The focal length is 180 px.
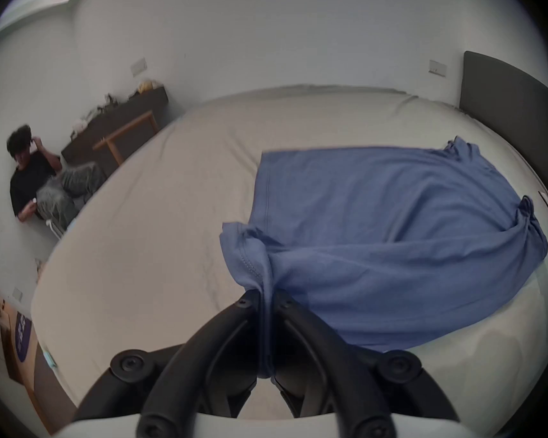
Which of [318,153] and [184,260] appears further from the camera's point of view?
[318,153]

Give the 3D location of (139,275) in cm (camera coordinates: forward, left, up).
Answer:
(21.4, 19.8, -8.7)

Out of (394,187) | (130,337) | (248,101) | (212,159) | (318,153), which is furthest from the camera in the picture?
(248,101)

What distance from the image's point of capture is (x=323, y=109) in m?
0.560

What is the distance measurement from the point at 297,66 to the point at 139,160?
1.027 m

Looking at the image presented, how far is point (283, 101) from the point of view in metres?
0.697

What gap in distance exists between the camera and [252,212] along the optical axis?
266mm

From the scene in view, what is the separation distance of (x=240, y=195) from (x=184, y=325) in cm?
21.2

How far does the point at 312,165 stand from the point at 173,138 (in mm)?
571

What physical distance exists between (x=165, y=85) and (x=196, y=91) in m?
0.285

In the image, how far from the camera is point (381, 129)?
1.358 feet

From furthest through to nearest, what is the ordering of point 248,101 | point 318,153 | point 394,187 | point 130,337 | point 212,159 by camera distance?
point 248,101 > point 212,159 > point 318,153 > point 394,187 > point 130,337

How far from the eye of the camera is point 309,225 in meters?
0.236

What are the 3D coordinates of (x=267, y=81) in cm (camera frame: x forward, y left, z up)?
(95.1, 3.0, 88.3)

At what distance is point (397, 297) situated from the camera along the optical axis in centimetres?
14.2

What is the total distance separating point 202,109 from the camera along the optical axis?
86.9 cm

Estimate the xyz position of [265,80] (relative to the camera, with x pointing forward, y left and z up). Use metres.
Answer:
(0.947, 0.044, 0.889)

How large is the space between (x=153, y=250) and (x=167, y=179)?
207 millimetres

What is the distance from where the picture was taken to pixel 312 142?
38.9cm

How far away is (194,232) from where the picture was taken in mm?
257

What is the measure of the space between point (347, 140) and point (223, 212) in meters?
0.324

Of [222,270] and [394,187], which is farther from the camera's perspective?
[394,187]
